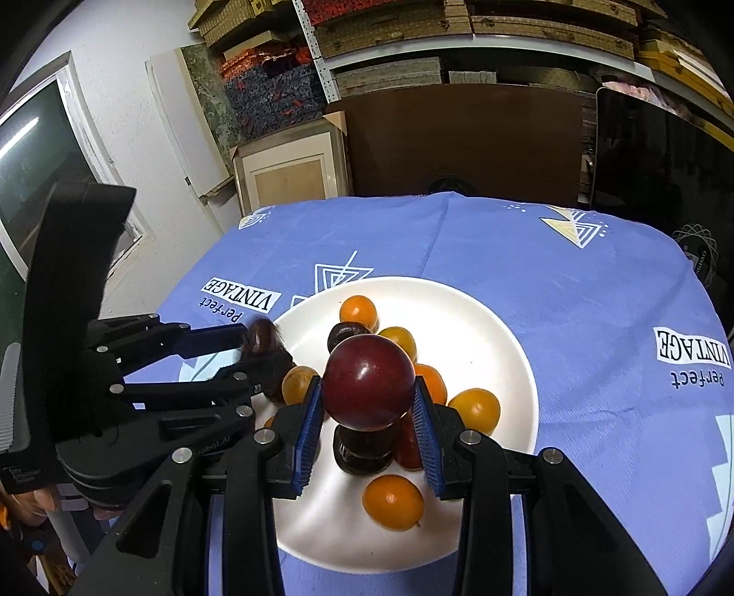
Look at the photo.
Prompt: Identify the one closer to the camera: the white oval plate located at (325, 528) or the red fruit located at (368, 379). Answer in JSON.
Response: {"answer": "red fruit"}

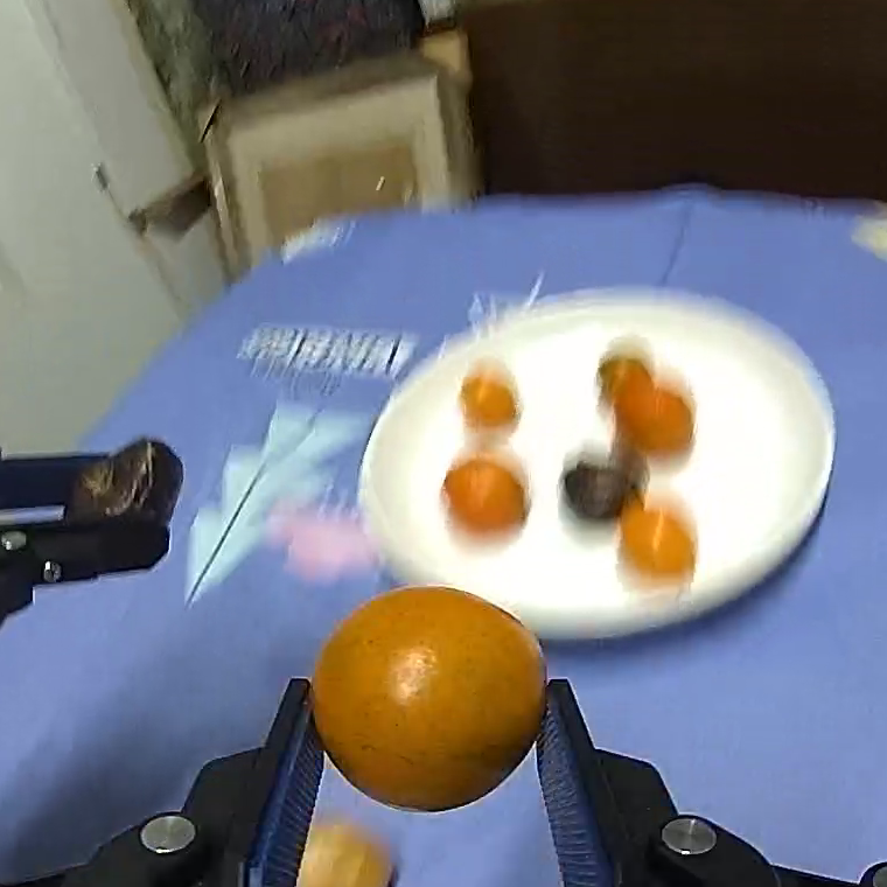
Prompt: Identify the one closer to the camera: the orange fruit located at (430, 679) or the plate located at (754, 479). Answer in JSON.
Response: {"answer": "orange fruit"}

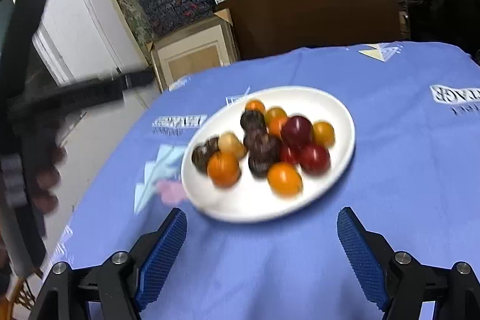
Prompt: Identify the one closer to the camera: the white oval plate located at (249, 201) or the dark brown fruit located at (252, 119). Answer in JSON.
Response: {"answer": "white oval plate"}

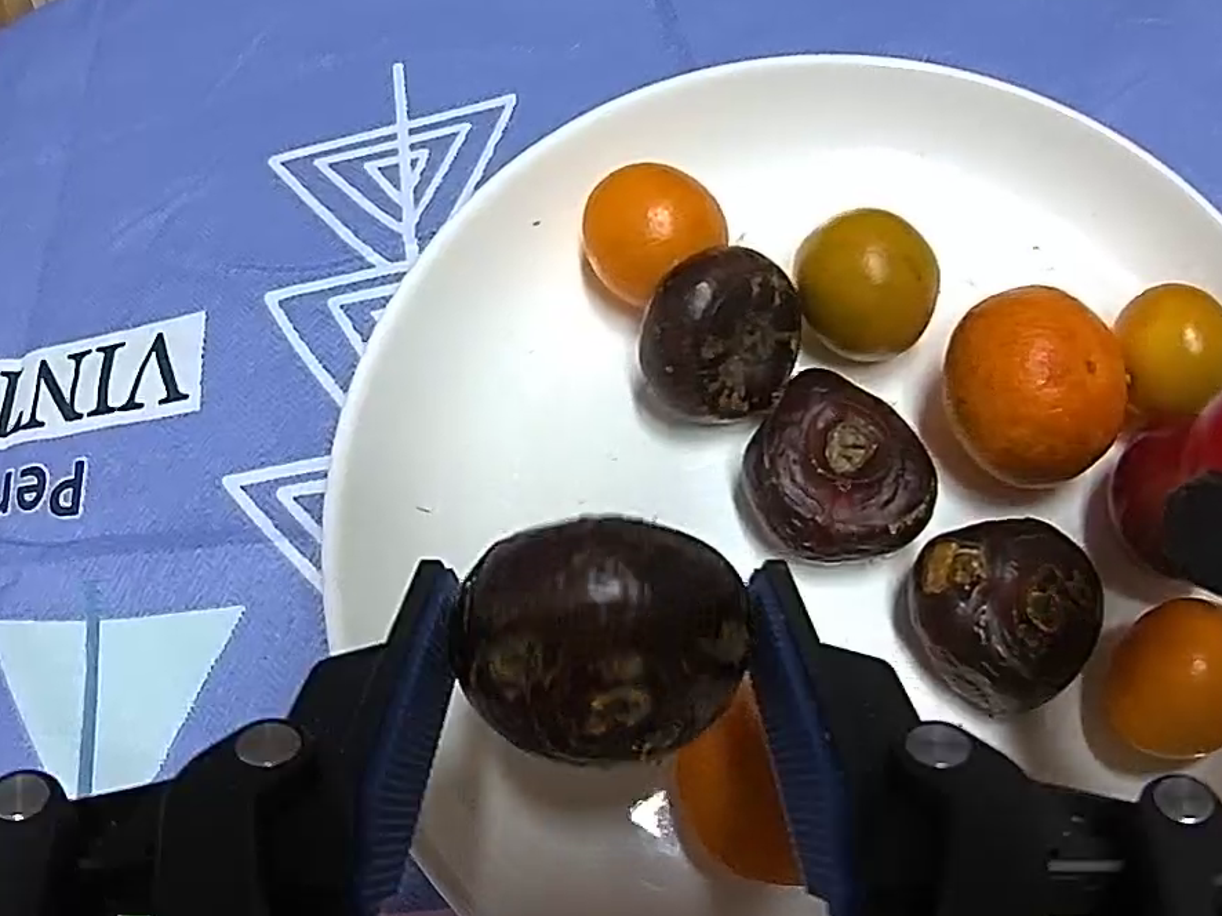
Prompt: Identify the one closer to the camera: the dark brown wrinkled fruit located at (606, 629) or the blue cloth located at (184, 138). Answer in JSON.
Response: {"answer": "dark brown wrinkled fruit"}

